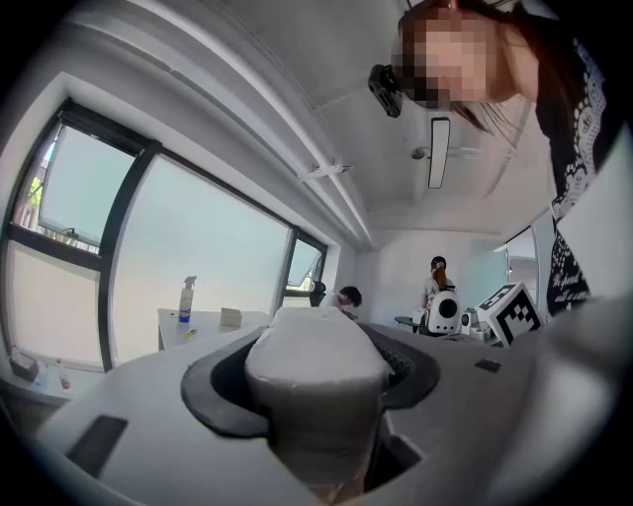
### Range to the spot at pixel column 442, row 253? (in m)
2.35 meters

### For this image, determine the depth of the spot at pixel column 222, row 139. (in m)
0.78 meters

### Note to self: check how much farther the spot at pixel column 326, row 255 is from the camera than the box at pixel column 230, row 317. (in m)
1.83 meters

